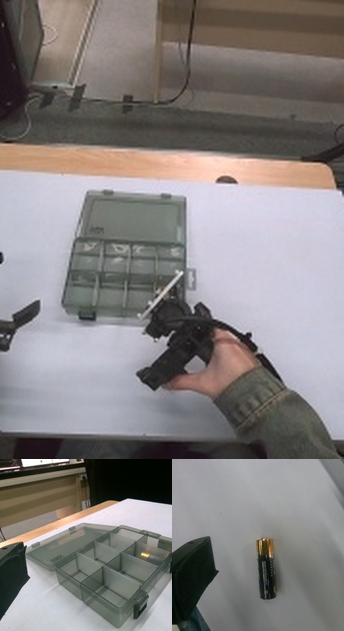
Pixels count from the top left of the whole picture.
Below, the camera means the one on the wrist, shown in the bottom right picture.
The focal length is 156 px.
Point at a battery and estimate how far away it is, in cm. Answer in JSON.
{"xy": [267, 568], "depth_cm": 12.5}
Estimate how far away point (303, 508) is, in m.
0.132
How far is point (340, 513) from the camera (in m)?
0.129
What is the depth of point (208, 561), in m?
0.084
